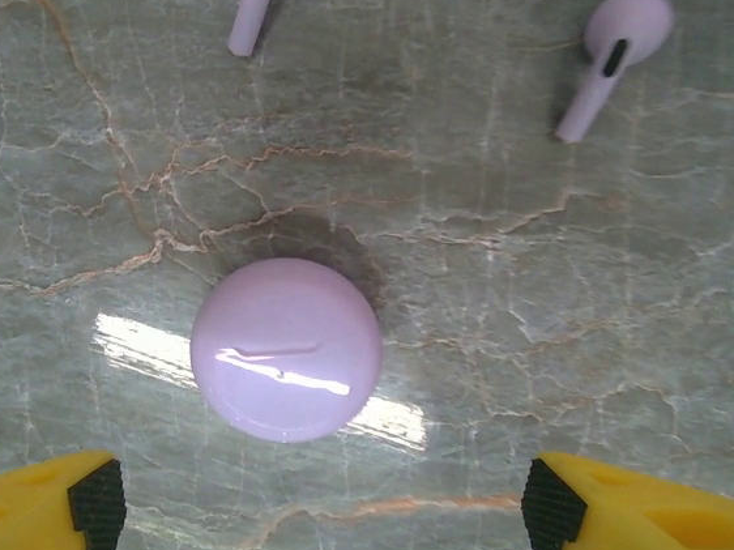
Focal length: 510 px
**Question:** State the lateral offset of the round lilac charging case at <286, 349> with respect to the gripper tips.
**Answer:** 0.3in to the left.

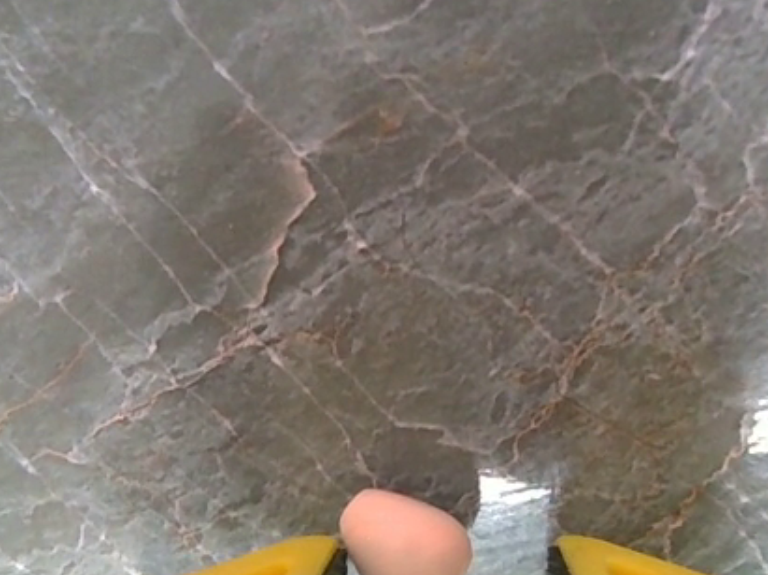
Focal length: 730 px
**Question:** State the lateral offset of the pink earbud at <400, 562> with respect to the gripper tips.
**Answer:** 0.2in to the left.

